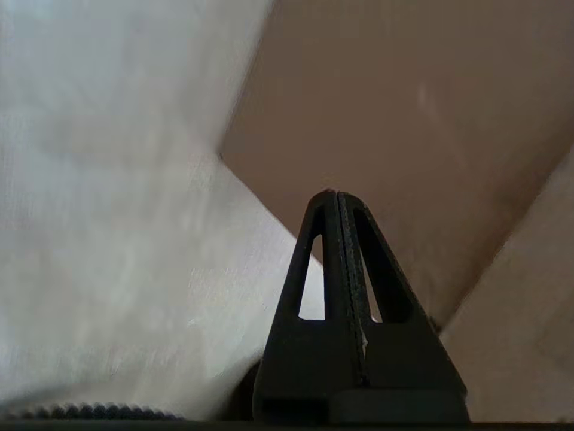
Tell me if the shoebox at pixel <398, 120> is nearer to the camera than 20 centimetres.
yes
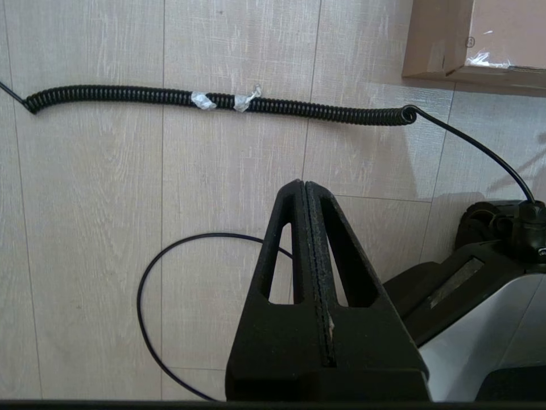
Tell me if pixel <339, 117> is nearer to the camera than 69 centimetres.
yes
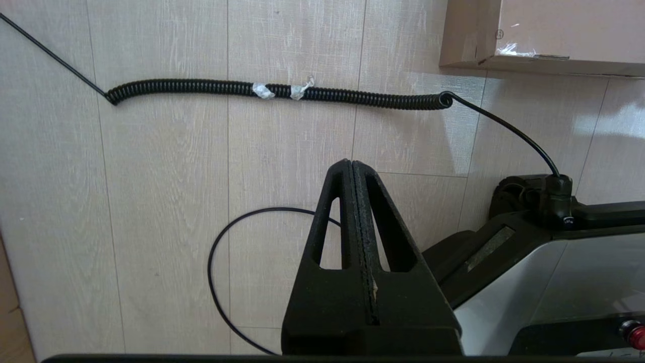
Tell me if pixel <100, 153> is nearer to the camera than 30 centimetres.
no
